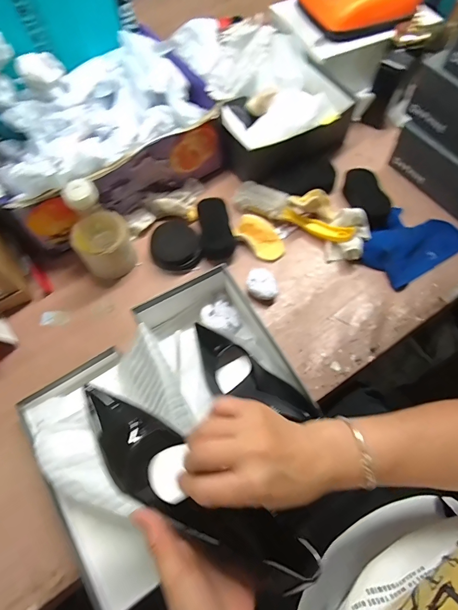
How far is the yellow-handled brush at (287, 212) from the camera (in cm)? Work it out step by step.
Edge pixels: (238, 188), (356, 230)
Physical span across the view ≈ 23.2 cm
Span in pixels = √((356 − 238)² + (230 − 188)²) = 125 px
Focal length ≈ 360 px
Depth = focal length × physical span / span in pixels = 360 × 23.2 / 125 = 66.8 cm
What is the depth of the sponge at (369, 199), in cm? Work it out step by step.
Edge pixels: (349, 170), (385, 228)
Physical span across the view ≈ 12.6 cm
Span in pixels = √((385 − 349)² + (228 − 170)²) = 68 px
Depth = focal length × physical span / span in pixels = 360 × 12.6 / 68 = 66.7 cm
